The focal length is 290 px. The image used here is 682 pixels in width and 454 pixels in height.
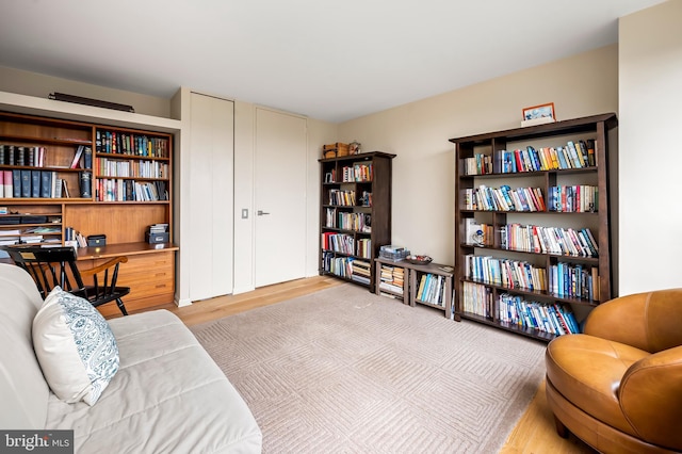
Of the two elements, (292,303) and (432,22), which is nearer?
(432,22)

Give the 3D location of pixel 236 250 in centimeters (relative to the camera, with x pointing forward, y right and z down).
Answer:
(382, -138, 31)

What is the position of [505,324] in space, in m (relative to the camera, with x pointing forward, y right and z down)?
(2.71, 1.53, 0.91)

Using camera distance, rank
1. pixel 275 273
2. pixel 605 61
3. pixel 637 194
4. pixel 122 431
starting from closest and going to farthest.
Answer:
1. pixel 122 431
2. pixel 637 194
3. pixel 605 61
4. pixel 275 273

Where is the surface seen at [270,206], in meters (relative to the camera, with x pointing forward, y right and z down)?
(4.15, -1.01, -0.30)

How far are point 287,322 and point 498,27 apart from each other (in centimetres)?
308

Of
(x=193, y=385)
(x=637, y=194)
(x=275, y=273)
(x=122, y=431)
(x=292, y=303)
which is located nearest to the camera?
(x=122, y=431)

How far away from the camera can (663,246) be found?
6.35 ft

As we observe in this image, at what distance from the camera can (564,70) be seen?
8.68ft

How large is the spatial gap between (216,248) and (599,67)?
425 cm

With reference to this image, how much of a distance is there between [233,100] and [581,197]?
3823 mm

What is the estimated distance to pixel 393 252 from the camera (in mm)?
3705

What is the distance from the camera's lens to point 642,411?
1.12 m

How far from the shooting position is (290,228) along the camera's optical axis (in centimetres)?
441

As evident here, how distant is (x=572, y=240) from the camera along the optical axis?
2.40m

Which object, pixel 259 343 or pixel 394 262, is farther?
pixel 394 262

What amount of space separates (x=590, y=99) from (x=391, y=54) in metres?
1.76

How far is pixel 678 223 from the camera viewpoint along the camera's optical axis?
1894 mm

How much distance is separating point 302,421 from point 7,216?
3.39 metres

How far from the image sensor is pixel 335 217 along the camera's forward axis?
4574 mm

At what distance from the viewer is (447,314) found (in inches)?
121

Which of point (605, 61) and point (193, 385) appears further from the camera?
point (605, 61)

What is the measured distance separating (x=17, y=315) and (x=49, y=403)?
14.7 inches
